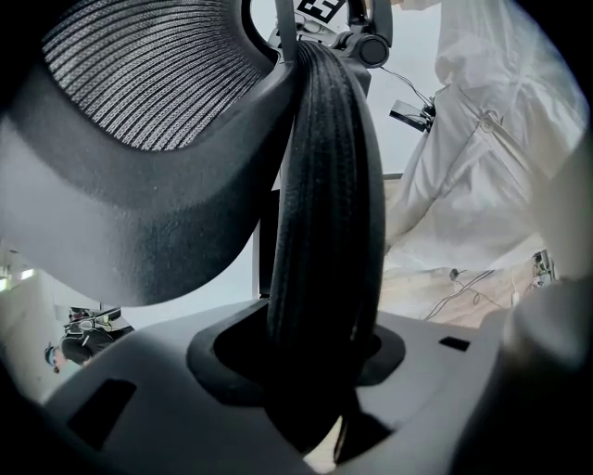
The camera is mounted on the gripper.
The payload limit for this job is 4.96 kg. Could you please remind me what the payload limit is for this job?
The payload limit for this job is 4.96 kg.

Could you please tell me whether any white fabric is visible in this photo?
Yes, white fabric is visible on the right side of the photo.

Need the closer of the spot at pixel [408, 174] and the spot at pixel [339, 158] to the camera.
spot at pixel [339, 158]

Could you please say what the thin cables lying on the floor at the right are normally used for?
Cables like these are normally used to carry electrical power or data between devices.

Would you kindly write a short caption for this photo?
A wide-angle close-up of a dark curved mesh part and a black ribbed band rising from a grey base, with pale cloth behind.

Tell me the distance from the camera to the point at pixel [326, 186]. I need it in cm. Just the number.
6

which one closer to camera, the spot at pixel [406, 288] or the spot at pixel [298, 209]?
spot at pixel [298, 209]

